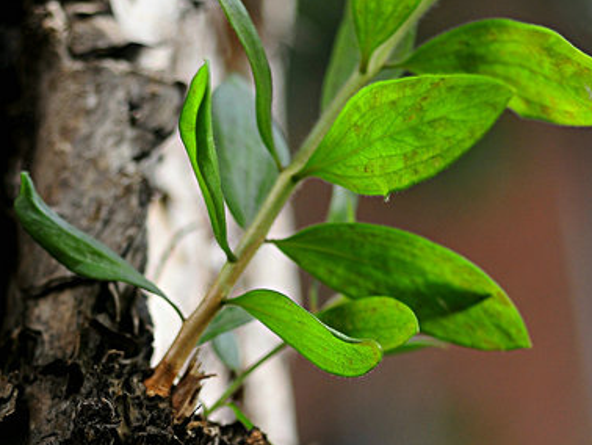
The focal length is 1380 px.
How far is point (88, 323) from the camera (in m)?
0.274
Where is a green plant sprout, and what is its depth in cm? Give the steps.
Location: (353, 155)
Edge pixels: (146, 381), (555, 33)
Size in the image = sqrt((555 - 146)**2 + (381 - 33)**2) = 537 px
Actual size ~ 10.0 cm
Depth = focal length * actual size / size in the image = 1380 * 10.0 / 537 = 25.7 cm
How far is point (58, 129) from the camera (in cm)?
31.5
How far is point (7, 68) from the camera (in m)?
0.326
